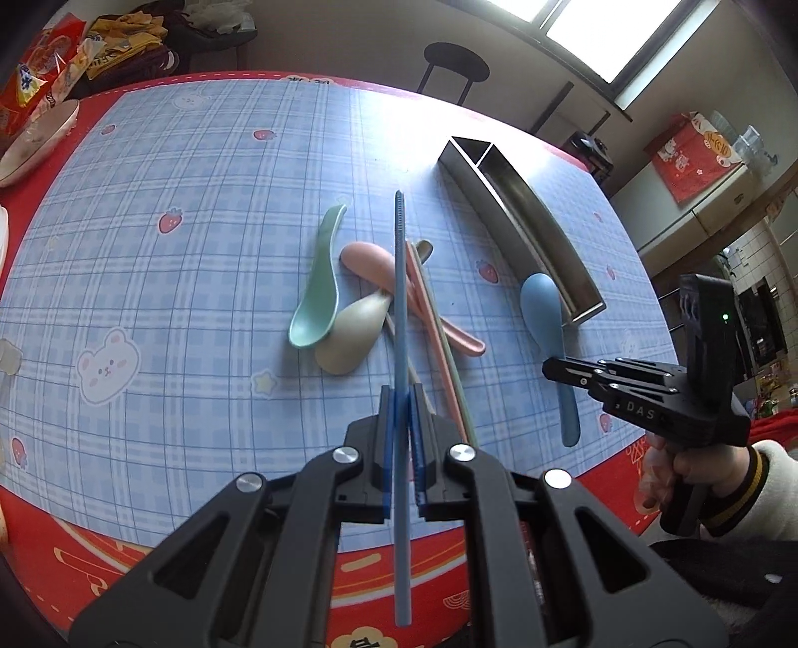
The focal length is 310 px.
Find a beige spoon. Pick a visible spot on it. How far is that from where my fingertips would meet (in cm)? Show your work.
Where the fingertips would meet: at (398, 400), depth ≈ 13.1 cm
Beige spoon: at (353, 336), depth ≈ 22.1 cm
Forward = object depth - fingertip depth = 22.1 - 13.1 = 9.0 cm
Right of the fingertips ≈ -3.3 cm
Down from the fingertips ≈ -2.4 cm
Straight-line distance = √(forward² + right² + down²) = √(9.0² + (-3.3)² + (-2.4)²) = 9.9 cm
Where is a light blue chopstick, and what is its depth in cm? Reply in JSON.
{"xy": [400, 493], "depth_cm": 10.8}
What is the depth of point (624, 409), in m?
0.153
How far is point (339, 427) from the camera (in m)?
0.206
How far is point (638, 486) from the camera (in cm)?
27.8
